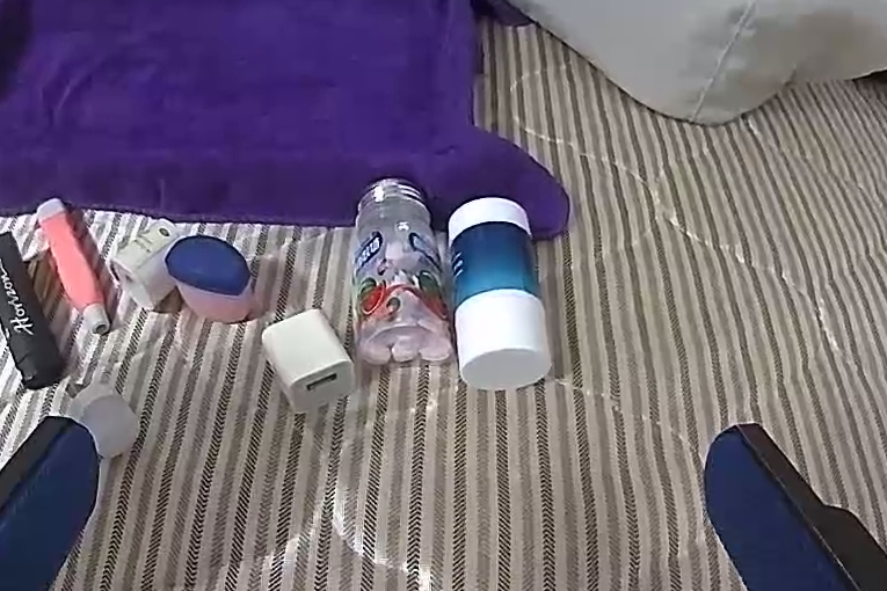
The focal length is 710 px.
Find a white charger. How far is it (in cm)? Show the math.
Pixel: (309, 357)
Endpoints: (287, 317), (331, 405)
Apparent size = √((331 − 287)² + (405 − 317)²) = 98 px
Physical size ≈ 3.9 cm
Depth = focal length × physical size ÷ apparent size = 710 × 3.9 ÷ 98 = 28.3 cm
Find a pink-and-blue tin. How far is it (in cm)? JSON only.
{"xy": [211, 279], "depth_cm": 28.1}
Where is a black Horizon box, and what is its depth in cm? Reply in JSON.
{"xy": [21, 311], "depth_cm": 28.4}
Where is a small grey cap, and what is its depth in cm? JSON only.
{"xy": [102, 416], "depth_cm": 24.8}
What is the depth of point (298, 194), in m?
0.327
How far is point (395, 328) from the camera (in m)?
0.271
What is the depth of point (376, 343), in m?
0.278
